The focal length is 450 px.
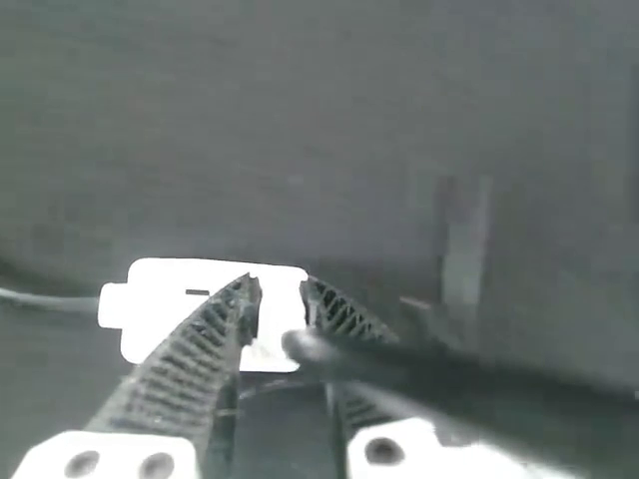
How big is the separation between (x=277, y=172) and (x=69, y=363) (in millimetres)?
89

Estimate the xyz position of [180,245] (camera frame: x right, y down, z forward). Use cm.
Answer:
(-4.3, 0.4, 14.7)

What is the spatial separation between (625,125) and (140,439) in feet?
0.66

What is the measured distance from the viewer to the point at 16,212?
0.14 metres

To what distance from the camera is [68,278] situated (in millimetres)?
141

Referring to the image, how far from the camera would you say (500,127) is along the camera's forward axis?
0.556 feet

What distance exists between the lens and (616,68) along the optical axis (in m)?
0.18

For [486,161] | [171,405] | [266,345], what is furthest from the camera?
[486,161]

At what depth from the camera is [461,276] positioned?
0.17m

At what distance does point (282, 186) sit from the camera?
0.15 metres

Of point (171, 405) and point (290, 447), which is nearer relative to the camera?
point (171, 405)

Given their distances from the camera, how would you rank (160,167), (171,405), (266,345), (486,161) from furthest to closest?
1. (486,161)
2. (160,167)
3. (266,345)
4. (171,405)

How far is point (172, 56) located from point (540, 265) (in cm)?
15.1

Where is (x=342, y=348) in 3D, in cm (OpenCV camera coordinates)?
(0.6, 2.6, 10.1)

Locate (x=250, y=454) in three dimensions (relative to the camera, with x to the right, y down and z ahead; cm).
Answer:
(-2.1, 7.4, 15.1)

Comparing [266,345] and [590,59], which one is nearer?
[266,345]

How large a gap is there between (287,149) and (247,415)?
9.0 cm

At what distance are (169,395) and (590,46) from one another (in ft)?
0.64

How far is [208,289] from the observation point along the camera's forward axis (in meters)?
0.14

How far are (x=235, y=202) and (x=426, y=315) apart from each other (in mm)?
79

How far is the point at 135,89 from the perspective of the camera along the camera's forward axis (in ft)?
0.48

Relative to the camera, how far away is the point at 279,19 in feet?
0.51
